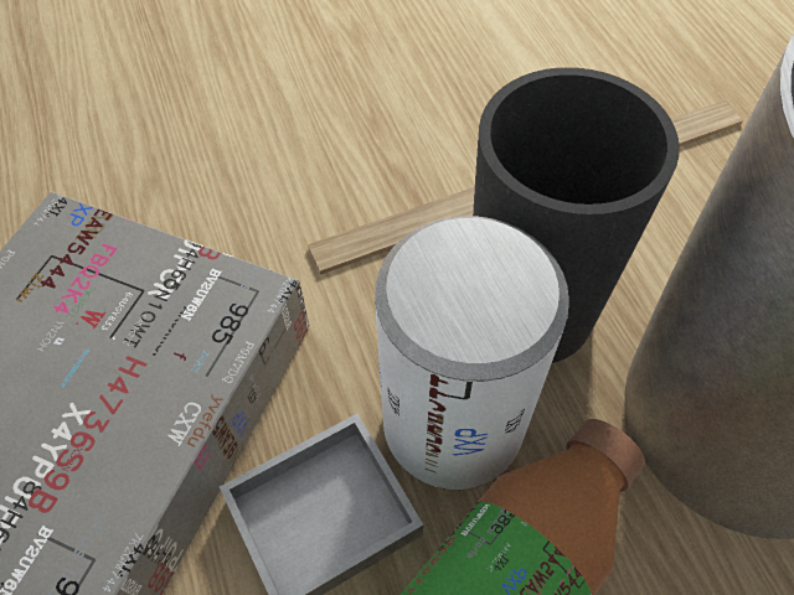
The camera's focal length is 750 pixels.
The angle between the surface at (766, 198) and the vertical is 0°.
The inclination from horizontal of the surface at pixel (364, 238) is 0°.
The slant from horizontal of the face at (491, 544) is 24°.
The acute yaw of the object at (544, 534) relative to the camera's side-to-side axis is 49°.
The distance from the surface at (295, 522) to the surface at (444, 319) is 14 cm.
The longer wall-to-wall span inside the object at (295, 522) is 6 cm.
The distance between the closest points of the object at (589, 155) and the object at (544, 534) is 4 cm.
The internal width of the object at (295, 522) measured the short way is 5 cm.
